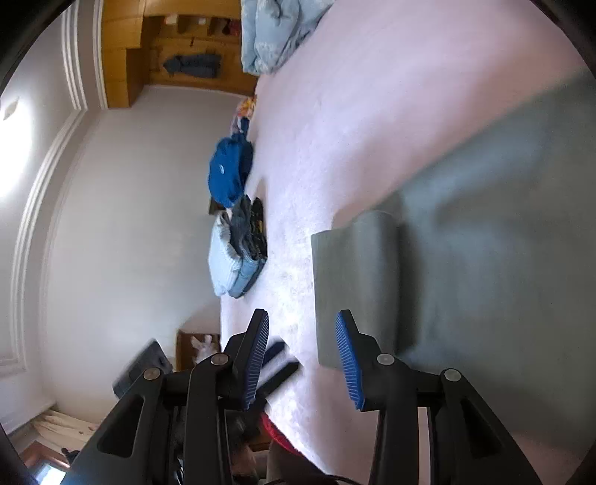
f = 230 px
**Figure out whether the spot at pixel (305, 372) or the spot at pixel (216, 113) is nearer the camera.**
the spot at pixel (305, 372)

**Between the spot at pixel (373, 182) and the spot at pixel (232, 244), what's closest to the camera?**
the spot at pixel (373, 182)

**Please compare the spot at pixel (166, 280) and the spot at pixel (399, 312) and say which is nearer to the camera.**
the spot at pixel (399, 312)

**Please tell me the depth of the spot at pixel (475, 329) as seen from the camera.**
4.6 in

